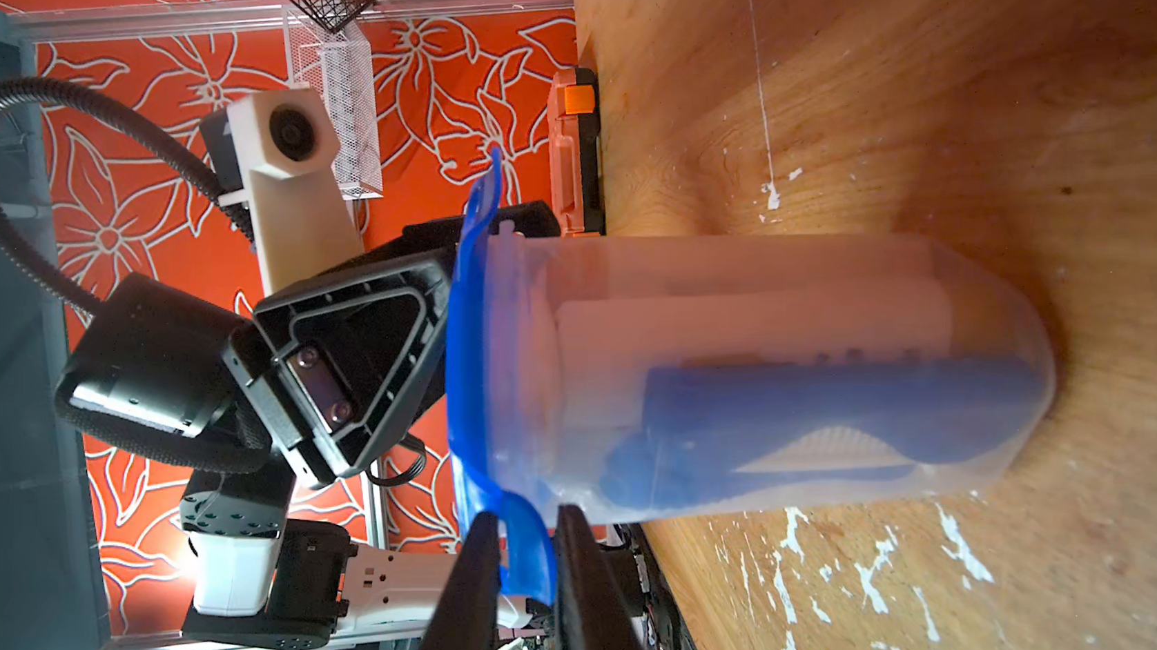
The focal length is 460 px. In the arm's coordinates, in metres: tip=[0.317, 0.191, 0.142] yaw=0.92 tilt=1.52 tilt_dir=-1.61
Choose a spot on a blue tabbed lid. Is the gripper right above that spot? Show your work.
Blue tabbed lid: at (468, 475)
Spot straight below the gripper: (532, 533)
Gap right in the image ~ -0.011 m
Gap up in the image ~ 0.002 m
Image right, in the arm's axes = (cos(yaw), sin(yaw)) = (cos(0.92), sin(0.92)) = (0.606, 0.796)
Image up, in the arm's axes = (-sin(yaw), cos(yaw)) = (-0.796, 0.606)
Move = gap right * image right + gap up * image up = -0.011 * (0.606, 0.796) + 0.002 * (-0.796, 0.606) = (-0.008, -0.008) m
Target = tip + move = (0.317, 0.191) + (-0.008, -0.008) = (0.309, 0.183) m
Distance to move = sqrt((-0.008)**2 + (-0.008)**2) = 0.011 m
Lined up (within 0.02 m)? 0.011 < 0.02, so yes
